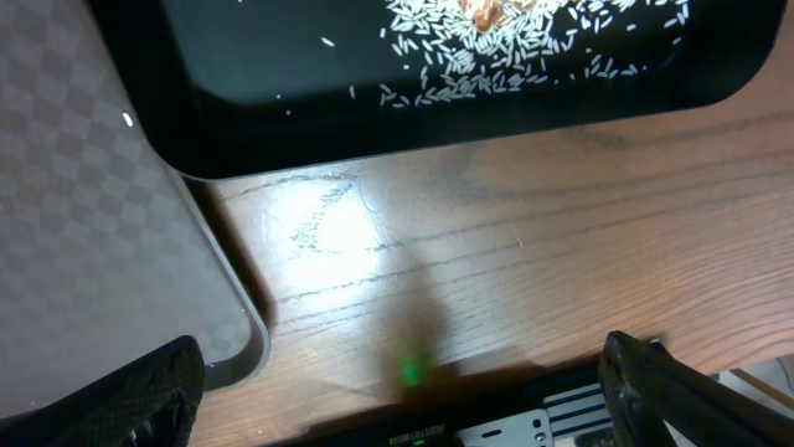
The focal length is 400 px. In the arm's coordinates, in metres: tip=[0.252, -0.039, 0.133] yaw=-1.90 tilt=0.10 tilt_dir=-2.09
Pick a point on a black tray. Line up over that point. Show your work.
Black tray: pixel (211, 55)
Going straight down, the gripper lands at: (368, 170)
Error right in the picture ≈ -0.074 m
Error up in the picture ≈ 0.060 m
Picture right, in the arm's axes = (cos(yaw), sin(yaw)) = (cos(-1.90), sin(-1.90)) = (-0.323, -0.946)
Picture up, in the arm's axes = (-sin(yaw), cos(yaw)) = (0.946, -0.323)
Move = error right × picture right + error up × picture up = -0.074 × (-0.323, -0.946) + 0.060 × (0.946, -0.323) = (0.081, 0.051) m
Goal = tip + move = (0.252, -0.039) + (0.081, 0.051) = (0.333, 0.012) m
Distance to move = √(0.081² + 0.051²) = 0.096 m
Lined up before moving (within 0.02 m)? 0.096 ≥ 0.02, so no
